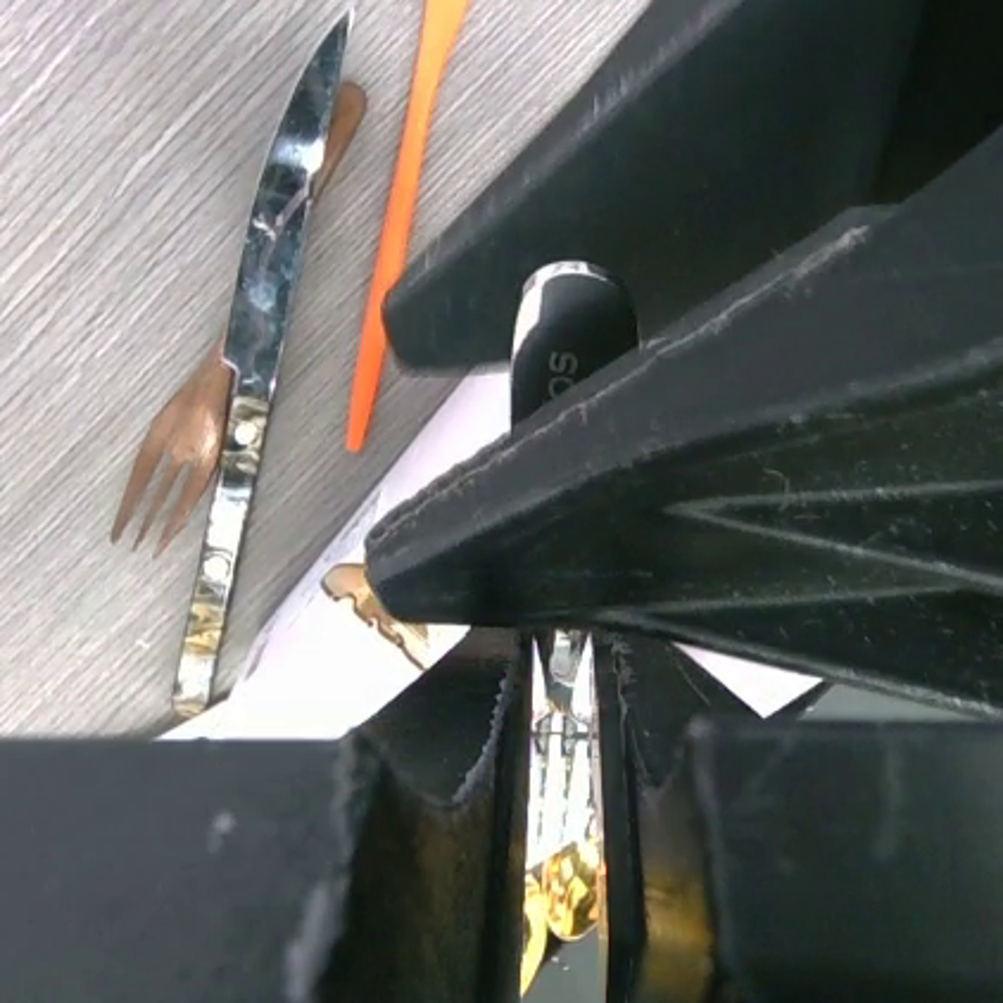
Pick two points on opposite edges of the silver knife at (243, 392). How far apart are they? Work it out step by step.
Actual size ≈ 22.0 cm
Endpoints: (177, 710), (315, 52)
Size in the image = sqrt((315 - 177)^2 + (710 - 52)^2) = 672 px
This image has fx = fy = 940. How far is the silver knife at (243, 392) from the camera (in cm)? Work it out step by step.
Depth = focal length * actual size / size in the image = 940 * 22.0 / 672 = 30.8 cm
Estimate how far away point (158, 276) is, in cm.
29.3
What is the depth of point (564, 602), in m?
0.098
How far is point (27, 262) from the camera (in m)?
0.285
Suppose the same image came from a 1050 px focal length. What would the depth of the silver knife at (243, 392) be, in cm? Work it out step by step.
Depth = focal length * actual size / size in the image = 1050 * 22.0 / 672 = 34.4 cm
